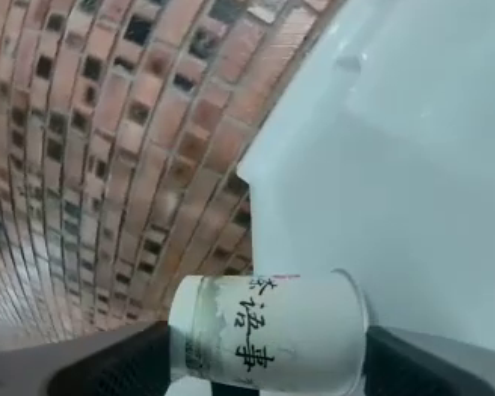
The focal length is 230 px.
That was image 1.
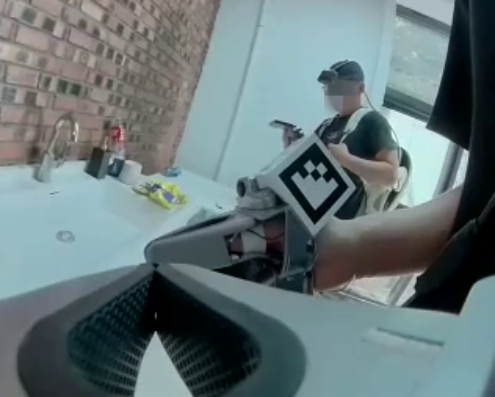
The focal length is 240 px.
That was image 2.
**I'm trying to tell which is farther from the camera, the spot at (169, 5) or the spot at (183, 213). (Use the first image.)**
The spot at (183, 213)

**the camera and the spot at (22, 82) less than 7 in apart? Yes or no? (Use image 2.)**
No

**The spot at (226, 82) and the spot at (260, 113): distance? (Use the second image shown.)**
14.7 in

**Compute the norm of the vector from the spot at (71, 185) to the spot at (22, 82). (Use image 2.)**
15.8 in

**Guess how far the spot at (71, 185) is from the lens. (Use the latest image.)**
26.9 in

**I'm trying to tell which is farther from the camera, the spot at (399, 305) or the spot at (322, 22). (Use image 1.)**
The spot at (322, 22)

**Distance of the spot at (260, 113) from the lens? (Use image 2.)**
70.4 in

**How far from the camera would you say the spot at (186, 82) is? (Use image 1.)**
15.6 in

